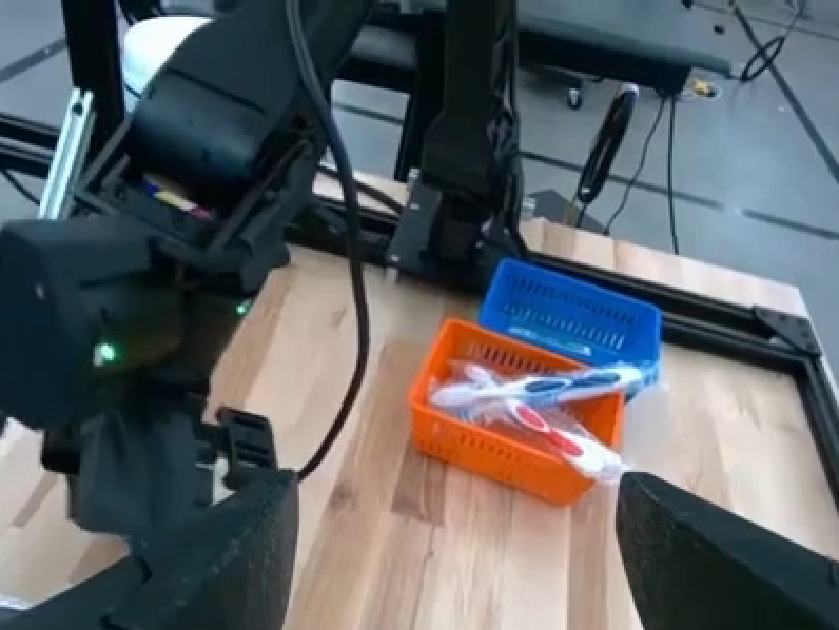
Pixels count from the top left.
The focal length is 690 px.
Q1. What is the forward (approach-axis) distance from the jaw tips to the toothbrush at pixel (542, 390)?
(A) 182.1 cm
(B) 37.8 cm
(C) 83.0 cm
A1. (B) 37.8 cm

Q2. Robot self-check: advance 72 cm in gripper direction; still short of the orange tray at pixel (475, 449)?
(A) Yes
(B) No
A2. (B) No

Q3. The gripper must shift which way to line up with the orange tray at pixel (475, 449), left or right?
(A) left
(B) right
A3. (B) right

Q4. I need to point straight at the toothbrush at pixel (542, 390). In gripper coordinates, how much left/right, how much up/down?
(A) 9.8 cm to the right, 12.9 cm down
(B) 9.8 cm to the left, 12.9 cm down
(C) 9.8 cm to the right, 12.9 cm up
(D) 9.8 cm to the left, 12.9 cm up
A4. (A) 9.8 cm to the right, 12.9 cm down

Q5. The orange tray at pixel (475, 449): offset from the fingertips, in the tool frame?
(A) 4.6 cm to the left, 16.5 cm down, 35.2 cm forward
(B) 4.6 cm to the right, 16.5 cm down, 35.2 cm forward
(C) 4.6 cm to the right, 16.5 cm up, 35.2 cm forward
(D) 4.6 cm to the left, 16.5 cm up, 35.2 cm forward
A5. (B) 4.6 cm to the right, 16.5 cm down, 35.2 cm forward

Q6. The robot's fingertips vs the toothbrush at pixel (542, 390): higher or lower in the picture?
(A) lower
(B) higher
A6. (A) lower

